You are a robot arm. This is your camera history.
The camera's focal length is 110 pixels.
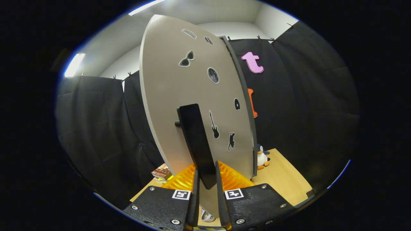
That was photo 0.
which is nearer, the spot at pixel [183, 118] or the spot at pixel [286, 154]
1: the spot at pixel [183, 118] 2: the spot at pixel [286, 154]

1

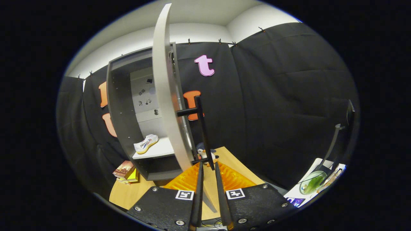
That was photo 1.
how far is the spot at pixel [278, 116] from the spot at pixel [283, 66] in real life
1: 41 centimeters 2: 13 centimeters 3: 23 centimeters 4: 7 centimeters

1

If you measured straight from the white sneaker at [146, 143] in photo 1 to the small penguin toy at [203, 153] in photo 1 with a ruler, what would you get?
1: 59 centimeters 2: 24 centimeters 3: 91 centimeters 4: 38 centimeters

4

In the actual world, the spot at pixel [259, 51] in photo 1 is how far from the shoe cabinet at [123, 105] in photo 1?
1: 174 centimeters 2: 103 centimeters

2

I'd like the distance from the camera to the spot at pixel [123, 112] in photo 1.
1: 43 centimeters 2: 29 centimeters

1

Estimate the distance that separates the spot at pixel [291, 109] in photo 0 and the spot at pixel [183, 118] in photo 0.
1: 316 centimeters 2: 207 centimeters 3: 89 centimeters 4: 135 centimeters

3

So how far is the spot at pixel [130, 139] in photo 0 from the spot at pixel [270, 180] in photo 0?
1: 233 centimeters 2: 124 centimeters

2

